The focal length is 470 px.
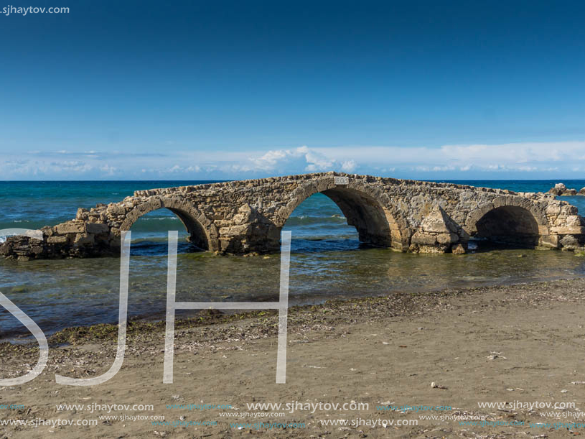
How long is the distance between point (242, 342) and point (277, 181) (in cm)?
1019

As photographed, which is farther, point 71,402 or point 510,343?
point 510,343

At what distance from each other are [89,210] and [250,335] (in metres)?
11.7

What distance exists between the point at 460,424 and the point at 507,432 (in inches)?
14.6

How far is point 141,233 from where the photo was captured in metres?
25.0

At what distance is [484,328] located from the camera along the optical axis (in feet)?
24.3

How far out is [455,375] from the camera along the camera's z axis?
5.23 meters

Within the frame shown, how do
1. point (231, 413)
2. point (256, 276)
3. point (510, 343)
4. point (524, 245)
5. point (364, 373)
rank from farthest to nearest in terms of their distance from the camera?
1. point (524, 245)
2. point (256, 276)
3. point (510, 343)
4. point (364, 373)
5. point (231, 413)

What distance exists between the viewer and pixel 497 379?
5.09m

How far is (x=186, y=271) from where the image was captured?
1383 centimetres

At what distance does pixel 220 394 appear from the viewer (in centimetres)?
486

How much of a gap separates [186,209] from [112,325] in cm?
797

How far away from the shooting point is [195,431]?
4.06 m

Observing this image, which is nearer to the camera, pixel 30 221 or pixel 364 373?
pixel 364 373

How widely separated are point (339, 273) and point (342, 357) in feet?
25.8

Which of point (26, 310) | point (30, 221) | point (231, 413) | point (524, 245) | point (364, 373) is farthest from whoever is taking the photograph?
point (30, 221)

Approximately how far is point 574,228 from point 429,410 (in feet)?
54.5

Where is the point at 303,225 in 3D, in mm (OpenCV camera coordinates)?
(736, 370, 29874)

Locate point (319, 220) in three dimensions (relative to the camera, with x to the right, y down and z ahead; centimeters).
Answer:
(184, 5, 3237)

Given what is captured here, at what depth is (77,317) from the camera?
8.90 m

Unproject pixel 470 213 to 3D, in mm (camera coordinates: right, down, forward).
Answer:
(6703, -242, 17583)

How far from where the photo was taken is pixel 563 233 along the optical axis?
59.3 ft

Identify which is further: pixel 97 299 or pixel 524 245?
pixel 524 245
